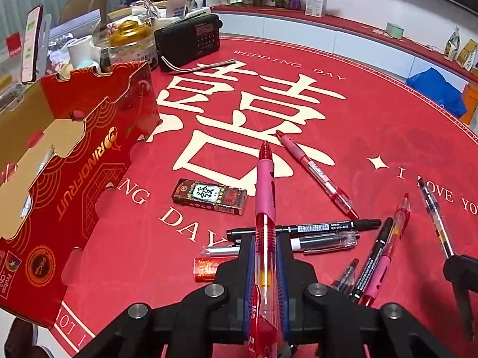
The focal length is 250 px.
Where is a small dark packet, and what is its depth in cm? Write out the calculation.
Position in the image: (209, 195)
Edge pixels: (174, 189), (245, 203)
Apparent size = √((245 − 174)² + (203 − 189)²) = 72 px
Real size ≈ 6.8 cm
Distance = focal length × real size / apparent size = 250 × 6.8 / 72 = 23.6 cm
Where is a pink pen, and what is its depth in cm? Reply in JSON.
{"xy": [385, 251], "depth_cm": 19.0}
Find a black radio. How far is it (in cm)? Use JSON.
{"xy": [189, 37], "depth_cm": 42.2}
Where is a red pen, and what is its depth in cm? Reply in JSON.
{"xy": [313, 173], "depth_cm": 25.3}
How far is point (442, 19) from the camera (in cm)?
113.8
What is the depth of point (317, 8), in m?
1.430
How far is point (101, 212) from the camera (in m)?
0.211
